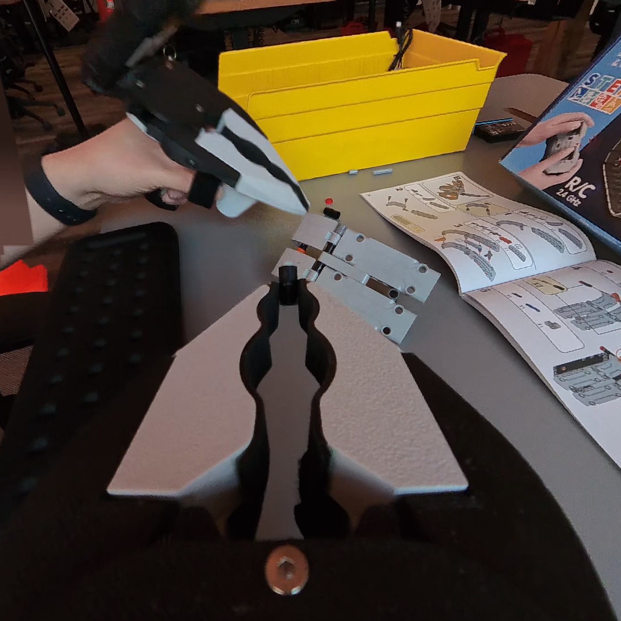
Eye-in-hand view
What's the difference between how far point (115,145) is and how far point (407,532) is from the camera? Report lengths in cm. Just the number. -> 22.7
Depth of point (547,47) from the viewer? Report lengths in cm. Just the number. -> 298.6
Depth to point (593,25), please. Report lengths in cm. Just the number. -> 259.3
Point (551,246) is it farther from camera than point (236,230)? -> Nope
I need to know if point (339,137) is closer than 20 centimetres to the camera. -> Nope
